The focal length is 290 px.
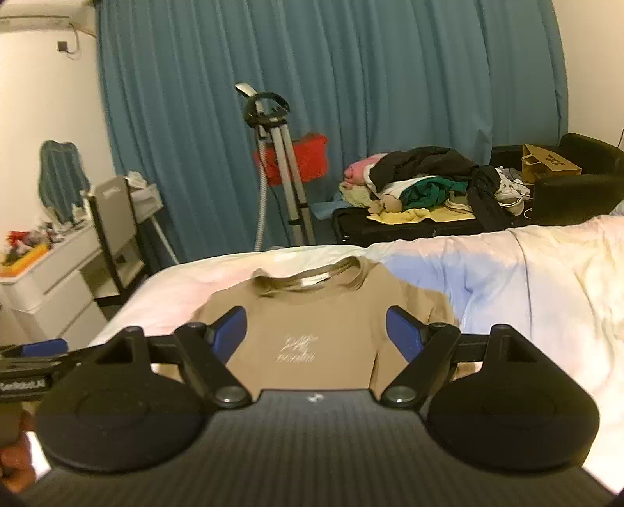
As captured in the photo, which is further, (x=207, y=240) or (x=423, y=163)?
(x=207, y=240)

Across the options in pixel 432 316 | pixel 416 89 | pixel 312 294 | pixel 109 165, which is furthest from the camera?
pixel 109 165

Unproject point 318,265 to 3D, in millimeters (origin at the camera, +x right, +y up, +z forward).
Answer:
(2, -45, 643)

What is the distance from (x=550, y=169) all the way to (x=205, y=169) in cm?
195.6

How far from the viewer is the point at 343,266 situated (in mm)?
585

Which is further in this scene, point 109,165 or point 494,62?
point 109,165

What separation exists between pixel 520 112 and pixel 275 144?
142.4 centimetres

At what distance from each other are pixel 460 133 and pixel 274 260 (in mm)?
1297

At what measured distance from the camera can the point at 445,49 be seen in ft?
3.862

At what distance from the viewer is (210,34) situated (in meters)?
1.284

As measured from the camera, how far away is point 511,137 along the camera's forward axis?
53.00 inches

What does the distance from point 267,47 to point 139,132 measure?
1.038 meters

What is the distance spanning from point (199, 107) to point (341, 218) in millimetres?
1094

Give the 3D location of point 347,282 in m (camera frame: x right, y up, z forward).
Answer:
(0.059, -0.071, 0.556)

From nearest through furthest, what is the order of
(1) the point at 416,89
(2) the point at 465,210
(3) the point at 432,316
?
(3) the point at 432,316 < (2) the point at 465,210 < (1) the point at 416,89

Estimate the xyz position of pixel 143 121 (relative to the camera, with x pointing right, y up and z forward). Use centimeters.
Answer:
(-116.5, 83.2, 156.7)

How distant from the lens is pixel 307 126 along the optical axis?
1.466 meters

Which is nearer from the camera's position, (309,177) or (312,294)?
(312,294)

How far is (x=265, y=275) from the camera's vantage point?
58.9cm

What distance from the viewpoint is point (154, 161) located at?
1.677 m

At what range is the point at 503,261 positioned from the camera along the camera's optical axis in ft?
1.705

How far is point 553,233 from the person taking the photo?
566 mm

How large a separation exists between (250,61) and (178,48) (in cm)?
51.6
